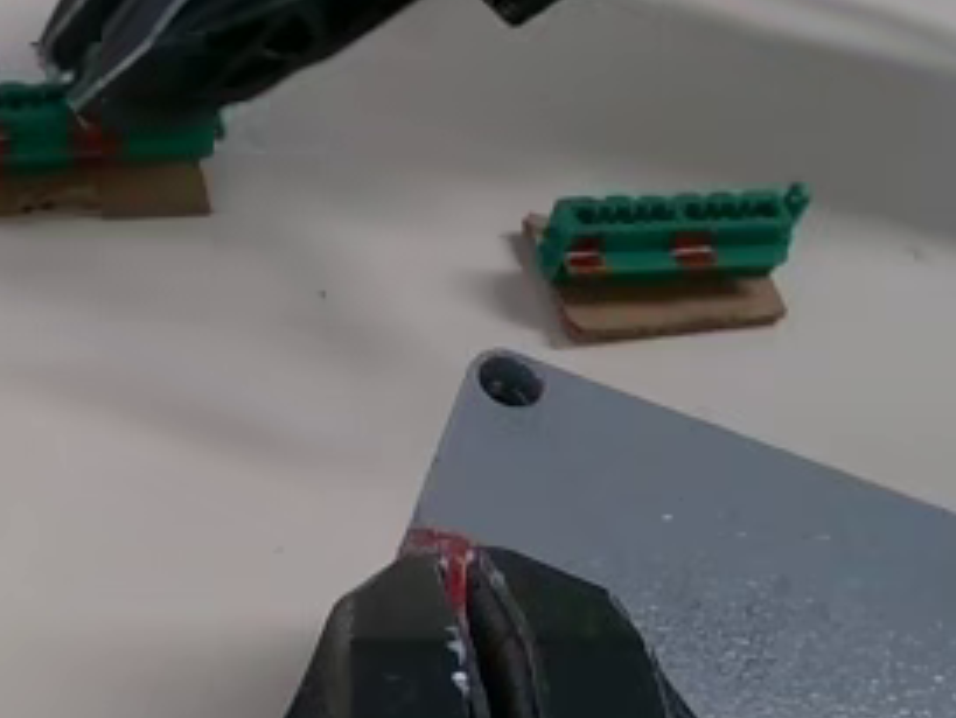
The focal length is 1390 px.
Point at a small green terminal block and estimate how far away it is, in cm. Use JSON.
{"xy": [681, 236], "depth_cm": 24.0}
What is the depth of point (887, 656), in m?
0.136
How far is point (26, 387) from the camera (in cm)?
21.9
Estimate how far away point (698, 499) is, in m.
0.143
